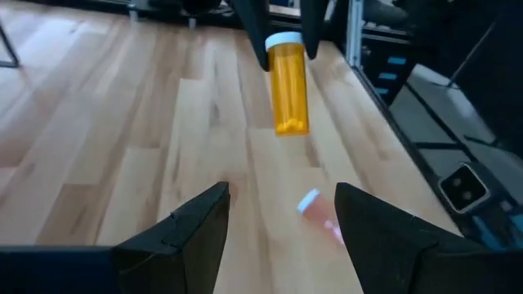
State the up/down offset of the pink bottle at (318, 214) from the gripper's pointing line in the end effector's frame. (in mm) 99 millimetres down.
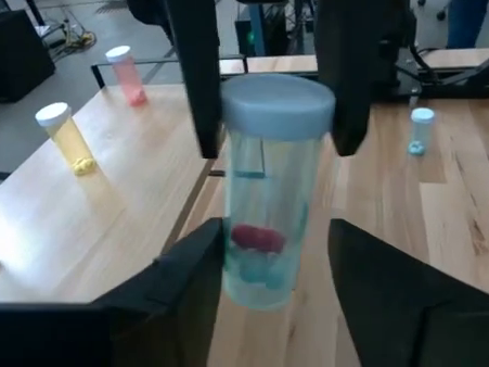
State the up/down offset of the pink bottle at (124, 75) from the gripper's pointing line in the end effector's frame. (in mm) 26 millimetres up.
